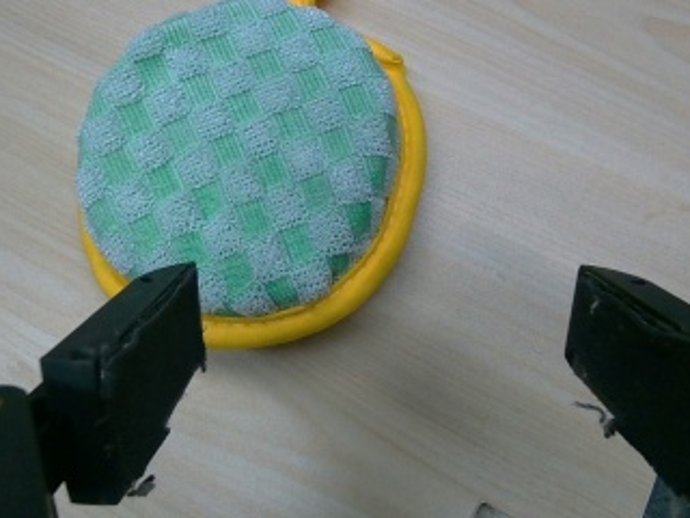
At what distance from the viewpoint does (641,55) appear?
176 mm

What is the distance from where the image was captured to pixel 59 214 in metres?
0.173

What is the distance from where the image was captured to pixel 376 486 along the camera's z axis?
146 millimetres

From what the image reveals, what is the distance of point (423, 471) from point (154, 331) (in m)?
0.106

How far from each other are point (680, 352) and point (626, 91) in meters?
0.143

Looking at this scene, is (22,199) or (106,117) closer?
(106,117)

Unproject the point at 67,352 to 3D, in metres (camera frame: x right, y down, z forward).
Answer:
(-0.038, 0.013, 0.063)

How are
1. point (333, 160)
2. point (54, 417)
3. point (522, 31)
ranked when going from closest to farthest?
point (54, 417)
point (333, 160)
point (522, 31)

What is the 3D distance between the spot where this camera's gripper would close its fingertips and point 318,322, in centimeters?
3.4

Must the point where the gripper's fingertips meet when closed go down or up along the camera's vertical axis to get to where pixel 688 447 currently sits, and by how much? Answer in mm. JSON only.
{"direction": "down", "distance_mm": 20}

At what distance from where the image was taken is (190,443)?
152 millimetres

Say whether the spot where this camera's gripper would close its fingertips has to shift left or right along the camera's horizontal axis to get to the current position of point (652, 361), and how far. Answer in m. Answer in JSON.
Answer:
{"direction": "right", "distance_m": 0.039}

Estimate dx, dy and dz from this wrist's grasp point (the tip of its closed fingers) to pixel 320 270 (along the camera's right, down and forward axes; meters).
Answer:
(-0.016, -0.003, 0.022)

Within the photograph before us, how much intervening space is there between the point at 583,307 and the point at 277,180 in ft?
0.289

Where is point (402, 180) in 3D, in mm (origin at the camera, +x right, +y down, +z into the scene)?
(18, -25, 151)

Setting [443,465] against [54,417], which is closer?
[54,417]

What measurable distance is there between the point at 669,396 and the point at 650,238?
4.36 inches

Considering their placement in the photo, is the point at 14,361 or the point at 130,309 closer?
the point at 130,309

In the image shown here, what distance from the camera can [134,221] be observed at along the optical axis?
0.463 ft

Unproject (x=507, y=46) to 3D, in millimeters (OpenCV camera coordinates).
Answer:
(63, -82, 180)

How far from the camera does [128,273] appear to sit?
0.470ft

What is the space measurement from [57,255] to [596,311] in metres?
0.173

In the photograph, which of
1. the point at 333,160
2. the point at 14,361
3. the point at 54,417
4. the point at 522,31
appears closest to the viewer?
the point at 54,417

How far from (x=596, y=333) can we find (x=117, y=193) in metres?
0.133

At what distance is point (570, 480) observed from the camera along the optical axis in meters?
0.144

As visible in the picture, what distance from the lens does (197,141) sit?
143mm

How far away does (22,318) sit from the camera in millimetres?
165
